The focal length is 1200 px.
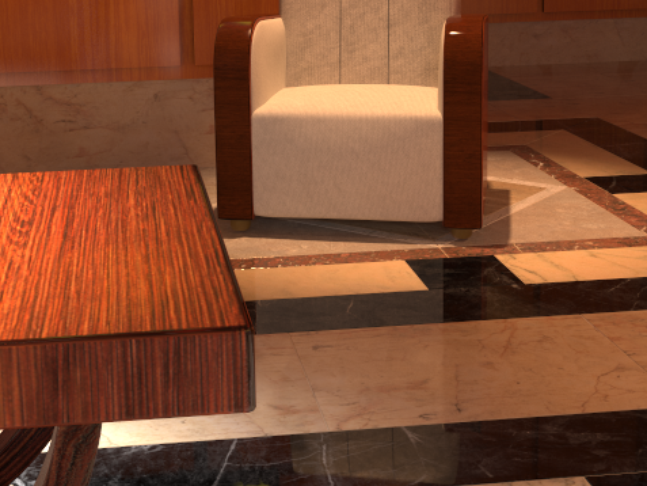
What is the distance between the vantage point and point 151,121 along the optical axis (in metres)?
4.18

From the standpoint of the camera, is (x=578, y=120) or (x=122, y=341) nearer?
(x=122, y=341)

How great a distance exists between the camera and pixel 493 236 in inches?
133

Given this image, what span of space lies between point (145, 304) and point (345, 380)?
1243 millimetres

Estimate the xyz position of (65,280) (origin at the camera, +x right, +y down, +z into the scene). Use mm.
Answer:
(-273, 40, 1271)

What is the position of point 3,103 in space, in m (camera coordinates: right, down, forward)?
(-1.11, -0.48, 4.07)

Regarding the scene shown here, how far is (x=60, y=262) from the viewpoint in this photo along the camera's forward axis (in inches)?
52.4

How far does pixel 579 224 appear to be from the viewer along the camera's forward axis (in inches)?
137

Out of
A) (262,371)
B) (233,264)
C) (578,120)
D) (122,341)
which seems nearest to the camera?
(122,341)

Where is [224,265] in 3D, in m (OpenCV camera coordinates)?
(-0.11, 0.02, 1.32)

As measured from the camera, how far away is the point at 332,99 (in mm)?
3335

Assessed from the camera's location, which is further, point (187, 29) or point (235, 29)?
point (187, 29)

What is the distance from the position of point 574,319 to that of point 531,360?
27 cm

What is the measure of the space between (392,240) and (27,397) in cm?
227

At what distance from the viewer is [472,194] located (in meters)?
3.27

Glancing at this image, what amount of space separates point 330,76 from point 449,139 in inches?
21.7

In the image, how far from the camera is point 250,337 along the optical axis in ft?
3.73

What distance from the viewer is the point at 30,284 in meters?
1.26

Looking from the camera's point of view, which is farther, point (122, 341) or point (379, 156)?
point (379, 156)

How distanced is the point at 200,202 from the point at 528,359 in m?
1.12

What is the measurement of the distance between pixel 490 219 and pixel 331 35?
719 millimetres

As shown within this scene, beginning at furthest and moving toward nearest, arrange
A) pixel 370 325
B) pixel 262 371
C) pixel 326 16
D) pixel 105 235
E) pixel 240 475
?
pixel 326 16 > pixel 370 325 > pixel 262 371 > pixel 240 475 > pixel 105 235

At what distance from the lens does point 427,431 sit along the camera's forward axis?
219 cm
